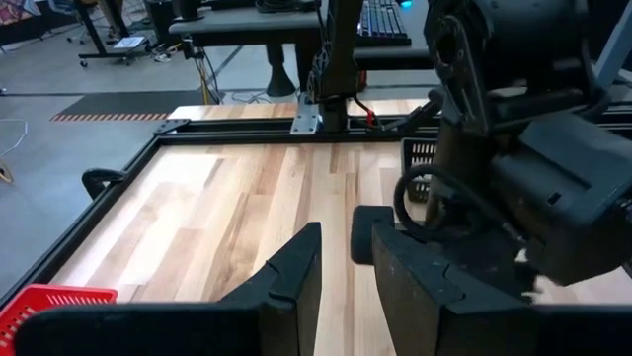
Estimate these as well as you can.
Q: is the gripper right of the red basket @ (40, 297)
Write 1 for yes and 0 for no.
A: 1
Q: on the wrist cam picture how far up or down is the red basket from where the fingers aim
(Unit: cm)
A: I'd say 18.4 centimetres down.
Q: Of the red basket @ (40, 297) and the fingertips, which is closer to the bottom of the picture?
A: The red basket @ (40, 297) is nearer the bottom of the picture than the fingertips.
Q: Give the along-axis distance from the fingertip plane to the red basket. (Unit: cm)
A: 18.7 centimetres.
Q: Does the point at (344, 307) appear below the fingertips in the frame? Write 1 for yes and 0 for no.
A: 1.
